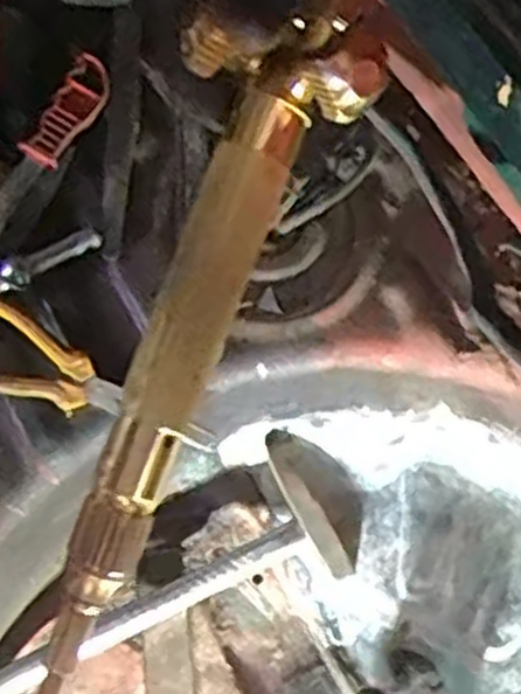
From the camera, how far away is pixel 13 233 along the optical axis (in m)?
0.65

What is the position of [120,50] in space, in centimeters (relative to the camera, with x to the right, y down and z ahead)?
(-10.4, -21.8, 70.4)

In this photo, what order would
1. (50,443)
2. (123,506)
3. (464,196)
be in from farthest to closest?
1. (464,196)
2. (50,443)
3. (123,506)

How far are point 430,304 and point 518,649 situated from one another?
0.28 meters

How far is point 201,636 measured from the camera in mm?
699

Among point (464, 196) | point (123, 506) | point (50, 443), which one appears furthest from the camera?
point (464, 196)

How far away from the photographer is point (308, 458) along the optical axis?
74.2 centimetres

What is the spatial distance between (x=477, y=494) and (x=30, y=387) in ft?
1.16

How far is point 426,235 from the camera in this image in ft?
2.20

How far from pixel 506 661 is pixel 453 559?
0.282 ft

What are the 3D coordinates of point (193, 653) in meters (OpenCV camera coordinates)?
(-0.052, 0.238, 0.694)

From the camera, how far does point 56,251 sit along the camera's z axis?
2.150 feet

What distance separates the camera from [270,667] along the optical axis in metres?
0.69

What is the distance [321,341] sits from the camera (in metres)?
0.64

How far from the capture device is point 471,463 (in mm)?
721

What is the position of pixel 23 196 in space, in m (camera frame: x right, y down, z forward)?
(-0.168, -0.105, 0.662)

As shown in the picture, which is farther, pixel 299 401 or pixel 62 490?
pixel 299 401

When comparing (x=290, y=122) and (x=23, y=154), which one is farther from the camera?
(x=23, y=154)

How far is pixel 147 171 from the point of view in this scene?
0.69 metres

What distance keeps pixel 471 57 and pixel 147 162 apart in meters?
0.31

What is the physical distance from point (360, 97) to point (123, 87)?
0.43 meters

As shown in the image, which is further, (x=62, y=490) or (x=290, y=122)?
(x=62, y=490)

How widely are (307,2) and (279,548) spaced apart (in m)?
0.47
